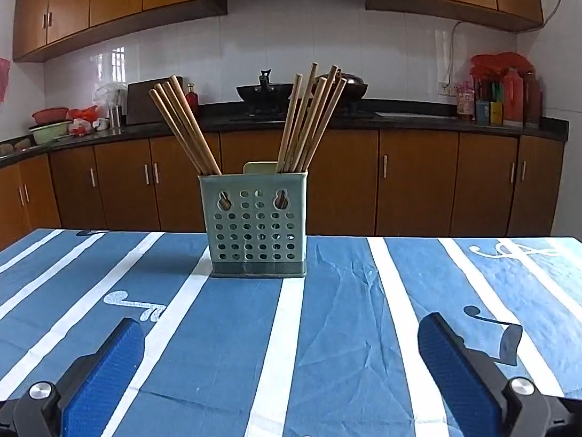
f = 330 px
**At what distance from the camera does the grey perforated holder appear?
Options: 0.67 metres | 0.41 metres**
0.41 metres

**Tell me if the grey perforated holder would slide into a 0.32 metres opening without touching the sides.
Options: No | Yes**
Yes

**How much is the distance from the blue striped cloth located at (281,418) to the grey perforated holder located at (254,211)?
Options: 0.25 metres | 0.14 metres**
0.25 metres

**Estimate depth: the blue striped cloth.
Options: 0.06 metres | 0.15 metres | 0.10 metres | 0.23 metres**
0.23 metres

